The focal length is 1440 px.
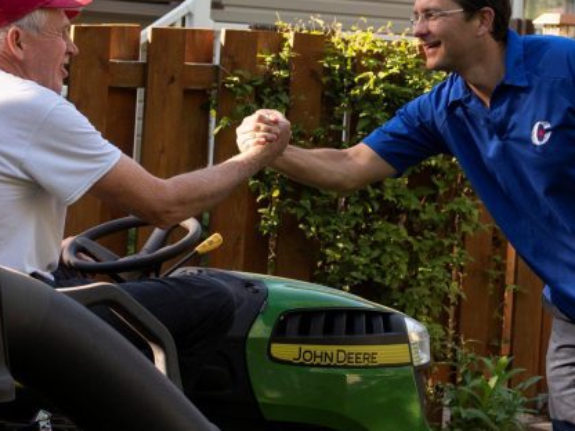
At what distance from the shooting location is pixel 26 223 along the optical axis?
11.3ft

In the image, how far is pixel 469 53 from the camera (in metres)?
4.04

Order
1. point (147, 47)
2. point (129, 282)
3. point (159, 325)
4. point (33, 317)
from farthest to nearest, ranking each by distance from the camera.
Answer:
1. point (147, 47)
2. point (129, 282)
3. point (159, 325)
4. point (33, 317)

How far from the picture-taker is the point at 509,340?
6.62 metres

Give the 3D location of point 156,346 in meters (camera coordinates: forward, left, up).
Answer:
(3.04, 0.28, -0.28)

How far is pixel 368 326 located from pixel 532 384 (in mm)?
2816

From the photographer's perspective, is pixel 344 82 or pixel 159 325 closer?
pixel 159 325

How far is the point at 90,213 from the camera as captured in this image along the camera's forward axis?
553cm

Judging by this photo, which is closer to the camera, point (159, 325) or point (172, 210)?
point (159, 325)

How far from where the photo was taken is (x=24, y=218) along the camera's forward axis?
11.2 feet

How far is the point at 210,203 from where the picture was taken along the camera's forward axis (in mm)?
3762

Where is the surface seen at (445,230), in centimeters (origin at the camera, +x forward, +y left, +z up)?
(619, -68, -6)

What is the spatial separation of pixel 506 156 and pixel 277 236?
191 cm

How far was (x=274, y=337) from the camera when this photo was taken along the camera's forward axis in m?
3.79

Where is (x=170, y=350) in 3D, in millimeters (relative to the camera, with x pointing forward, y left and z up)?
(3027, 246, -284)

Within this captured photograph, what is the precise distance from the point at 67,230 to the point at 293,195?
3.02ft

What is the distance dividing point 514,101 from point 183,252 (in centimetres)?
101

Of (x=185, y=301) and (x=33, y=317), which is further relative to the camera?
(x=185, y=301)

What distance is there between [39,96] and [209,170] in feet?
1.89

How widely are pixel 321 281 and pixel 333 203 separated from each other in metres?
0.32

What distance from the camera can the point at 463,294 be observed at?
20.7 feet

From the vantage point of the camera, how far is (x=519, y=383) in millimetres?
6641

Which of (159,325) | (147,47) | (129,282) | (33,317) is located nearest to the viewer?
(33,317)
